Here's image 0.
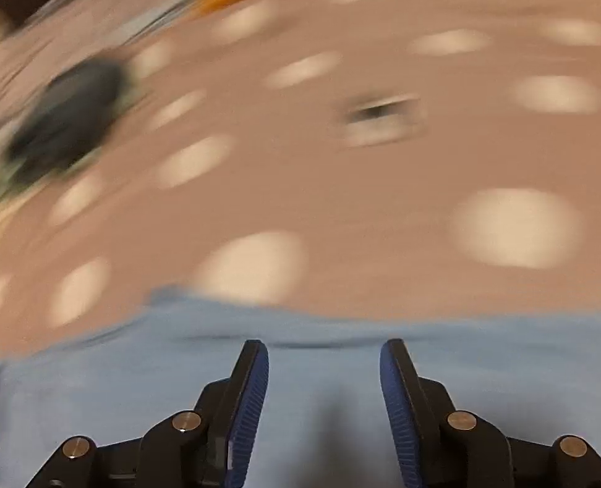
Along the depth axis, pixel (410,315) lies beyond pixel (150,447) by 14.7 cm.
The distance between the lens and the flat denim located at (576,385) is 15.4 cm.
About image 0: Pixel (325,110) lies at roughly 38.6 cm from the camera.
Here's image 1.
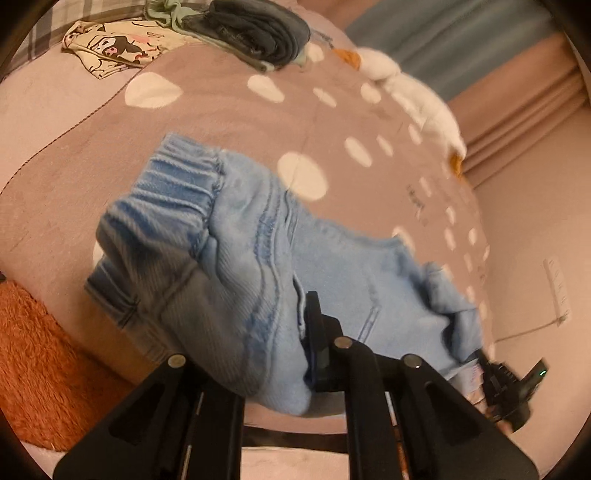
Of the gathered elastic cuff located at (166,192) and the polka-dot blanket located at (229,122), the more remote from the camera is the polka-dot blanket.
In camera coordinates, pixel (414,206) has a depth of 45.3 cm.
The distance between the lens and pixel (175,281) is 8.1 cm.
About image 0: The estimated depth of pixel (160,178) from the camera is 40.7 cm.
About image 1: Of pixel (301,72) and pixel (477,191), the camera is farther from pixel (477,191).
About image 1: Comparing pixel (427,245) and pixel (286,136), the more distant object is pixel (427,245).
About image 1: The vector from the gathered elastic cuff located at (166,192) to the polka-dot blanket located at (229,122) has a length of 16.1 cm.
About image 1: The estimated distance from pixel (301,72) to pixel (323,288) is 50.7 cm.
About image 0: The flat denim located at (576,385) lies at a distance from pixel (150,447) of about 20.0 cm.
